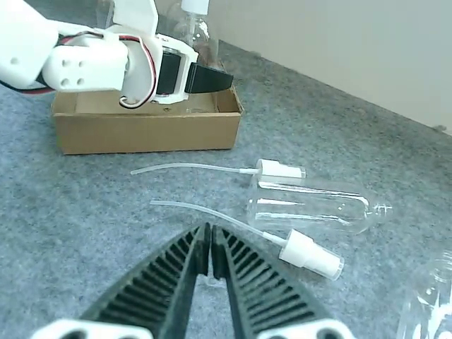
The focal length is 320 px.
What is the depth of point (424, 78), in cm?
38.0
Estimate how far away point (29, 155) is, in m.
0.26
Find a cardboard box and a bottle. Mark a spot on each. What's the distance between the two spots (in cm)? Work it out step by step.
Cardboard box: at (92, 123), depth ≈ 25.1 cm
Bottle: at (286, 204), depth ≈ 26.9 cm
Difference across the image ≈ 16.9 cm
Depth difference = 26.9 − 25.1 = 1.8 cm
Straight-line distance = √(difference across the image² + depth difference²) = √(16.9² + 1.8²) = 17.0 cm
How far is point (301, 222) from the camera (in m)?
0.26
